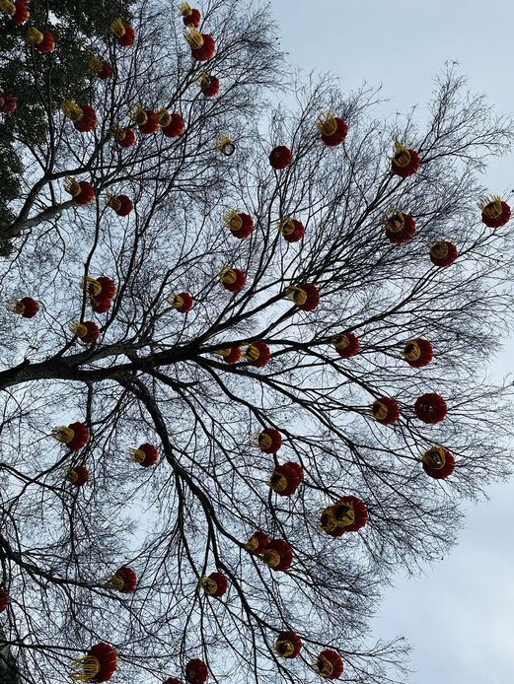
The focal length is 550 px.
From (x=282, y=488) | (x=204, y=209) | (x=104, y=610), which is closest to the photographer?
(x=282, y=488)

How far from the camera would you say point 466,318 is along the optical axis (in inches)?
254

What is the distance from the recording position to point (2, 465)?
18.9 ft

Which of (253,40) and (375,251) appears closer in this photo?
(375,251)

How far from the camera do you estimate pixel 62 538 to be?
22.1ft

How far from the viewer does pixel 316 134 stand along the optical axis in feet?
22.6

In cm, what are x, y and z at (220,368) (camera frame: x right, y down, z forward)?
(-43, 31, 651)

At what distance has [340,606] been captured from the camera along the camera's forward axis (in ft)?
20.6

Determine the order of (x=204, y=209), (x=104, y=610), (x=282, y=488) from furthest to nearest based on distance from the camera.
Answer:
1. (x=204, y=209)
2. (x=104, y=610)
3. (x=282, y=488)

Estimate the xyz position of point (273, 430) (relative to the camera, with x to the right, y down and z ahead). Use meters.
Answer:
(0.17, 0.91, 5.63)

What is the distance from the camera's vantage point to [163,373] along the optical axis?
721 cm

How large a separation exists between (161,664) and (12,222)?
22.7 feet

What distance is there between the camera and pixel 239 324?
25.8ft

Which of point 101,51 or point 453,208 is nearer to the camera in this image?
point 453,208

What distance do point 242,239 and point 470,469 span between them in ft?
13.1

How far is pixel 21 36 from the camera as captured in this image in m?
8.55

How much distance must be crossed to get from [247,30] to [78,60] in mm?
2697

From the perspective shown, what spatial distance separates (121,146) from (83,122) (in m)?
1.08

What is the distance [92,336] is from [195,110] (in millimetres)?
4158

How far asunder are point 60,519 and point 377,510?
3.95 metres

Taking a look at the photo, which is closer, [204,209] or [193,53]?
[193,53]

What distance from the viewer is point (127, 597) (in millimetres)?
6655

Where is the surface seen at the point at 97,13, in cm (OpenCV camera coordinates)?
(-251, -517, 863)
